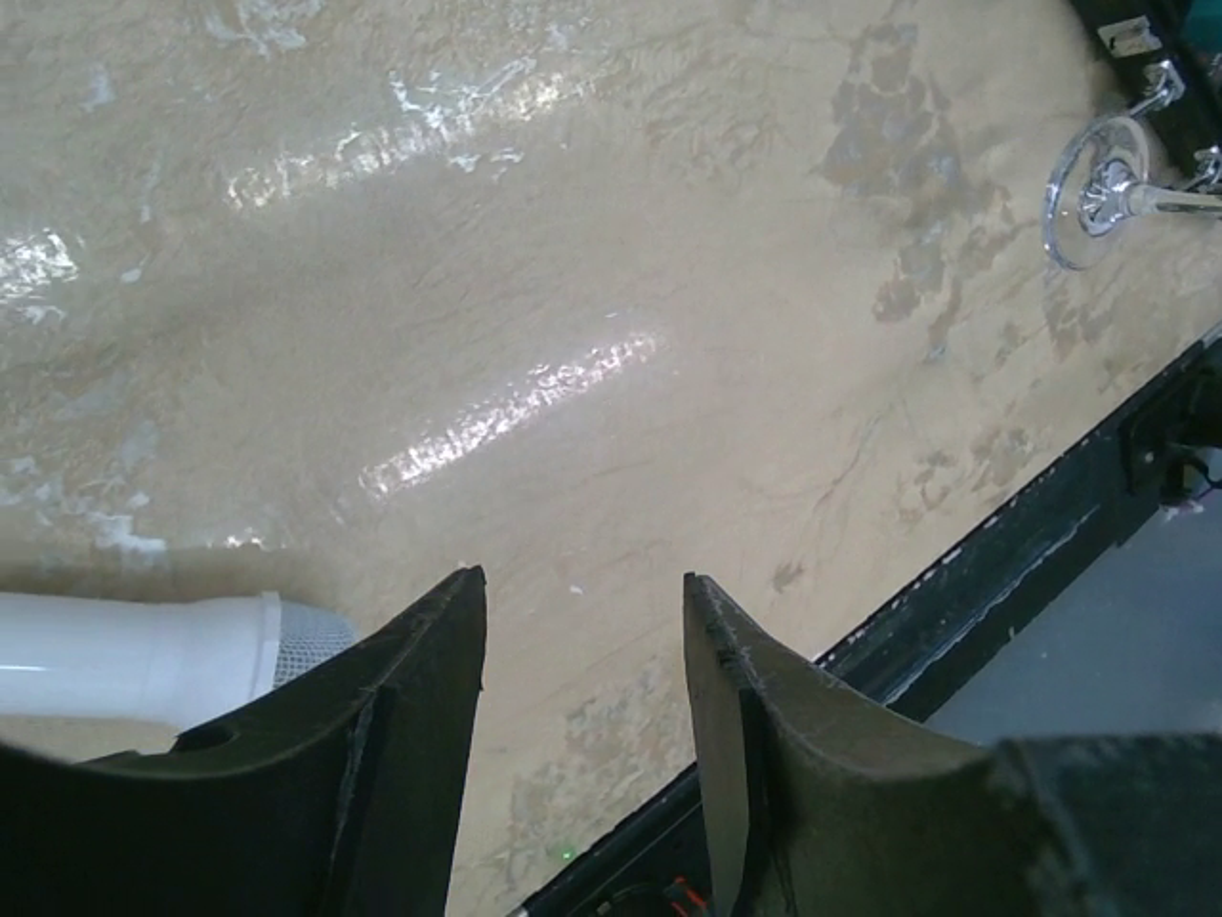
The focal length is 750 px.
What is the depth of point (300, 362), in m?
0.255
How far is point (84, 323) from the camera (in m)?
0.220
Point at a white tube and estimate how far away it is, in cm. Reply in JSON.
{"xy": [180, 667], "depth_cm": 22.0}
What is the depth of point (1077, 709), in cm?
65.7
